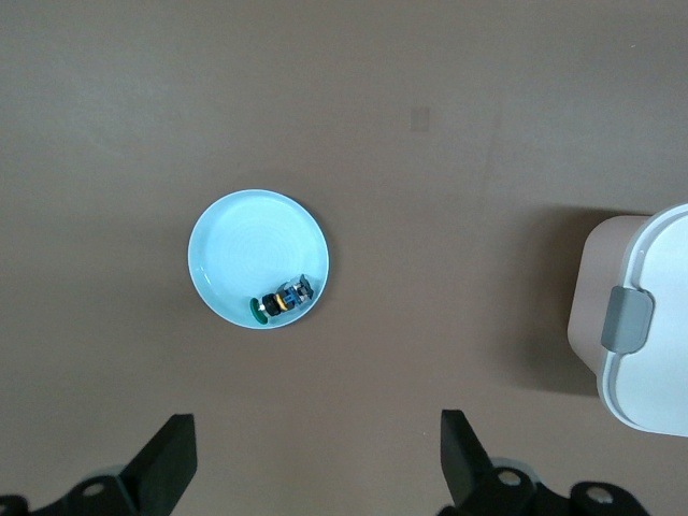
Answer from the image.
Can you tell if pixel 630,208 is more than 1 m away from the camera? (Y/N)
N
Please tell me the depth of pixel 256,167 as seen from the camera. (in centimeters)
In this image, the depth of pixel 256,167 is roughly 53.3 cm.
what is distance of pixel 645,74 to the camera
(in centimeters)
Pixel 645,74 appears at a camera distance of 49.3 cm.
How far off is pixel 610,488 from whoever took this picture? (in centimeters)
Pixel 610,488 has a depth from the camera of 9.5 cm.
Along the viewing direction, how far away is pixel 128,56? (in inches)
In this image, the depth of pixel 128,56 is roughly 20.3 in.
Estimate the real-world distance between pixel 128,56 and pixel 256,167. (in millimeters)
A string stretched from pixel 128,56 to pixel 256,167 would measure 207 mm.
